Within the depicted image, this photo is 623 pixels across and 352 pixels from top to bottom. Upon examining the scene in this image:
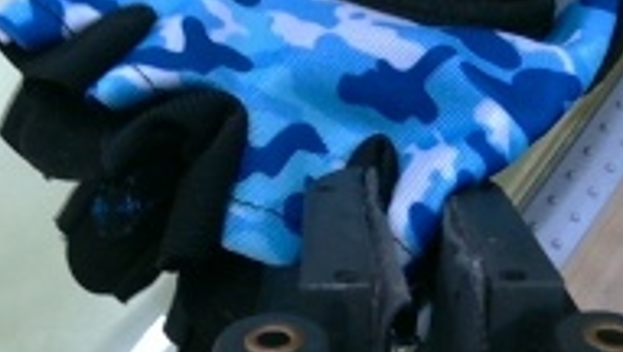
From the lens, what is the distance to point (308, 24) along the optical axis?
9.6 cm

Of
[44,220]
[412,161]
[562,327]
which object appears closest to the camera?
[562,327]

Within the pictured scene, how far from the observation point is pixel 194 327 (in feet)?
0.310

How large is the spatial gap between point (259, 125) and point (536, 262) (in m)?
0.039

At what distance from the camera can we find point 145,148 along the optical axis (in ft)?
0.301

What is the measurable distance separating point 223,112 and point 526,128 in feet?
0.123

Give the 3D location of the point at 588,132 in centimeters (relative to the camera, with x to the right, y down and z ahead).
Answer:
(4.8, -0.8, 12.1)

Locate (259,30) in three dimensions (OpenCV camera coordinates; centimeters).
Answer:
(-0.7, -2.0, 9.8)

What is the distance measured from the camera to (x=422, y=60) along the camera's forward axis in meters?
0.087

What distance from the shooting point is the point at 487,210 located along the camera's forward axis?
8.2 cm

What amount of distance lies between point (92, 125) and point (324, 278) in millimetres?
42

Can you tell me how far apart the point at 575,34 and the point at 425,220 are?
0.032m

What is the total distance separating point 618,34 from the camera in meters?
0.095

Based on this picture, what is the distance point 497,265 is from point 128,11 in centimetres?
6.2

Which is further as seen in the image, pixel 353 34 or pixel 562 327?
pixel 353 34

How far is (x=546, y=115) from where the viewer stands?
0.273 ft

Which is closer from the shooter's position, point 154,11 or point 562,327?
point 562,327

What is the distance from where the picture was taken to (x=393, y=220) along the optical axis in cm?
8.5

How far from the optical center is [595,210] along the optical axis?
0.116 meters

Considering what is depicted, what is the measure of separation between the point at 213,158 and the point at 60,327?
4.88 inches

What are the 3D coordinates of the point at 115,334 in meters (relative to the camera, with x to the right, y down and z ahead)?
(-0.052, 0.042, 0.191)

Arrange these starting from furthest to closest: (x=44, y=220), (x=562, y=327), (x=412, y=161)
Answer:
(x=44, y=220) > (x=412, y=161) > (x=562, y=327)
